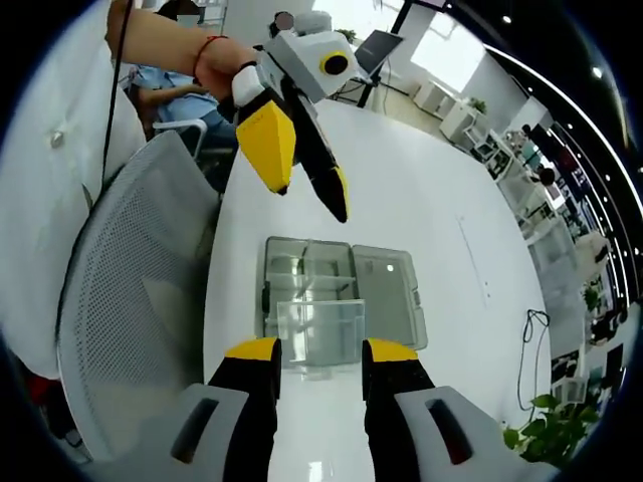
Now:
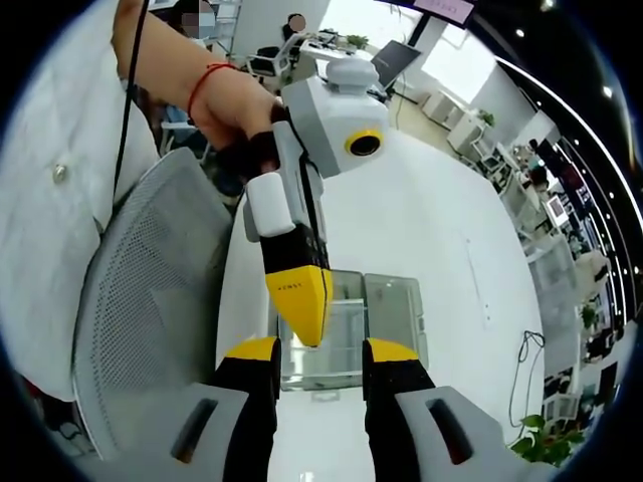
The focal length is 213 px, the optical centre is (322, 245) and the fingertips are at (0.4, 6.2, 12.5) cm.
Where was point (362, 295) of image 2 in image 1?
[351, 269]
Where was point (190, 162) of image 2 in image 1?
[178, 144]
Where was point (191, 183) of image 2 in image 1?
[180, 165]
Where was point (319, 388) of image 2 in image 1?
[313, 365]
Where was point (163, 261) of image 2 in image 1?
[151, 241]
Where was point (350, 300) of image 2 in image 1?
[340, 277]
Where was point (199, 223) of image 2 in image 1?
[187, 205]
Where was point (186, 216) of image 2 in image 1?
[174, 198]
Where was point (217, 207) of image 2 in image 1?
[205, 188]
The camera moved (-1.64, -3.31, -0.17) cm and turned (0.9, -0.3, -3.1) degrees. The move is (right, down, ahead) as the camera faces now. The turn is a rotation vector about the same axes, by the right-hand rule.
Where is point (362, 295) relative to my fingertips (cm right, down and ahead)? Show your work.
Match in image 1: (351, 269)
Lens distortion: too large to triangulate
Depth ~ 29.1 cm
Right of the camera ~ 5.6 cm
Down from the camera ~ 7.1 cm
Offset = (right, down, depth) - fingertips = (5.6, 7.1, 29.1) - (0.4, 6.2, 12.5) = (5.2, 0.9, 16.6) cm
Between the fingers? no
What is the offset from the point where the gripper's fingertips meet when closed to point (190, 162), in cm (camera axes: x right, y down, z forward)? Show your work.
Match in image 1: (178, 144)
Lens distortion: too large to triangulate
Depth ~ 21.0 cm
Right of the camera ~ -16.2 cm
Down from the camera ~ -10.2 cm
Offset = (right, down, depth) - fingertips = (-16.2, -10.2, 21.0) - (0.4, 6.2, 12.5) = (-16.6, -16.4, 8.5) cm
Between the fingers? no
